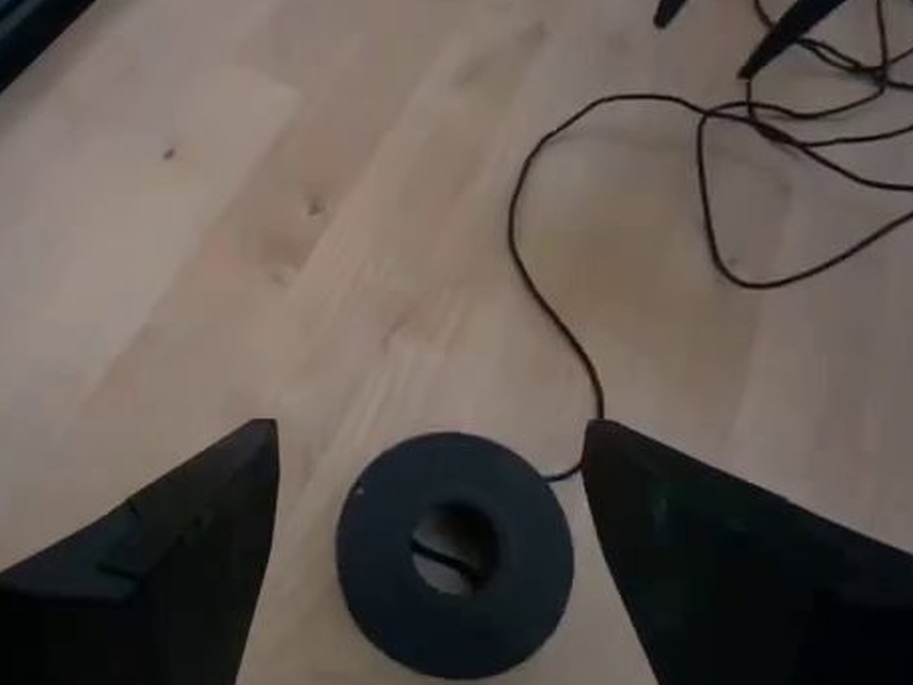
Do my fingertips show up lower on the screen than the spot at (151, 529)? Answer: no
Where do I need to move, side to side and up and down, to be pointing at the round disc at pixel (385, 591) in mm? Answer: left by 6 millimeters; down by 76 millimeters
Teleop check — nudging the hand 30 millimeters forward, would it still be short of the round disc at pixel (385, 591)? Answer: yes
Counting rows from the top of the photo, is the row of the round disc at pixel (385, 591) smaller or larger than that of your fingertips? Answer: larger
